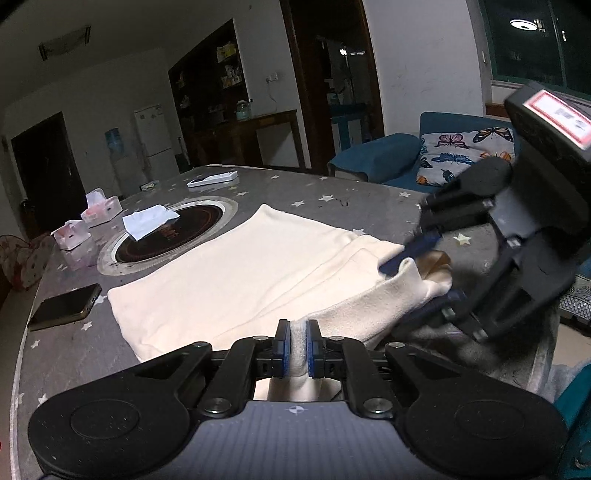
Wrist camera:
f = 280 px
Query: So how far away from us is the spot at (228, 413) in this picture? [m] Number only.
Result: 0.05
Query: Find the depth of the spot at (135, 52). [m] Number only.
Result: 3.37
Query: Range to the spot at (90, 109)? [m] Number only.
Result: 3.22
Query: Depth of the spot at (217, 87) from the viewer? [m] Number only.
Result: 3.32
